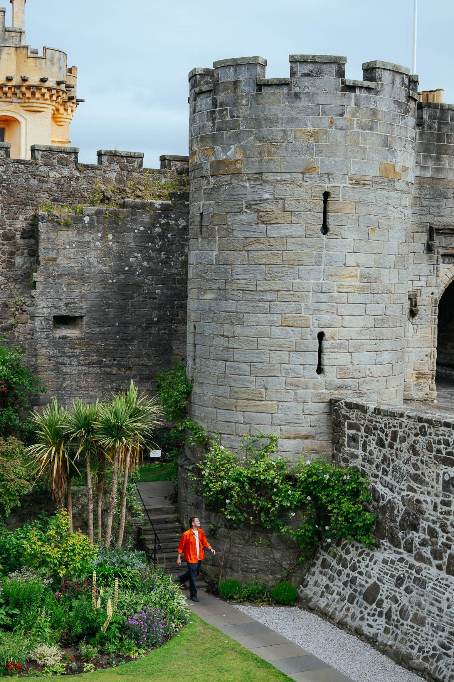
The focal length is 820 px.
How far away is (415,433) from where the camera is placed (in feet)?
36.9

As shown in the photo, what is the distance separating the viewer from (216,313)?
13.4 m

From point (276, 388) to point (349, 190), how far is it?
331 cm

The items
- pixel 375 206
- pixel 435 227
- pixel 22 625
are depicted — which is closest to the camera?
pixel 22 625

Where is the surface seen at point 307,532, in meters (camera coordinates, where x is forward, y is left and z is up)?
(12.79, -1.26, -2.98)

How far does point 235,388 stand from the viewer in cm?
1325

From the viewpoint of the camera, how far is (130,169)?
1761cm

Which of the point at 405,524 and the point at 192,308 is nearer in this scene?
the point at 405,524

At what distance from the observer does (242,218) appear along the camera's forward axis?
1304 cm

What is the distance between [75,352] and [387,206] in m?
7.20

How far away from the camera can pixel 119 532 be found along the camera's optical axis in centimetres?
1373

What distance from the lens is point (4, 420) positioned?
49.3ft

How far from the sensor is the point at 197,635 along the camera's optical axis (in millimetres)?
11502

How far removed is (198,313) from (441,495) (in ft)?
17.0

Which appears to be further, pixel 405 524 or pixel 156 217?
pixel 156 217

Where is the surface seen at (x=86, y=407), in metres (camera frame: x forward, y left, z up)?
(13.46, 2.32, -1.11)

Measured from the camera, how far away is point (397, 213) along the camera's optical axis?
13.4 m

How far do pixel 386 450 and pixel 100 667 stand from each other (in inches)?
193

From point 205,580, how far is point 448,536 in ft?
15.3

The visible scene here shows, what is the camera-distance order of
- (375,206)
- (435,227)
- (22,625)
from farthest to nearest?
(435,227) > (375,206) > (22,625)

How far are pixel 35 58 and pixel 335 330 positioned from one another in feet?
52.8

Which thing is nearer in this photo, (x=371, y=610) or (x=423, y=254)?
(x=371, y=610)

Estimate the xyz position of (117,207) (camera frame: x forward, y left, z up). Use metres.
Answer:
(17.17, 2.31, 2.82)
